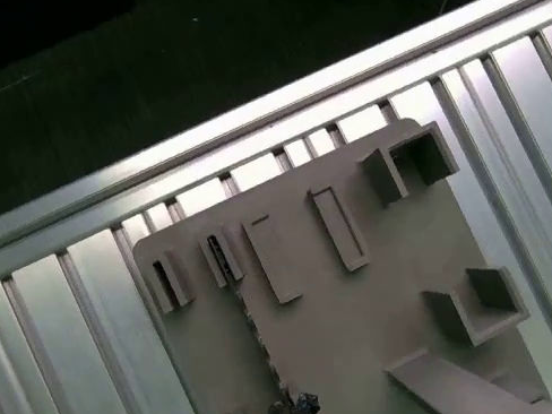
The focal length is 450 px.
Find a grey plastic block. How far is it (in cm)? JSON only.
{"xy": [481, 294], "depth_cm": 28.8}
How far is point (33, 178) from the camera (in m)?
1.107
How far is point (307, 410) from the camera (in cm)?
15.9
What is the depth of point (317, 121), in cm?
30.4
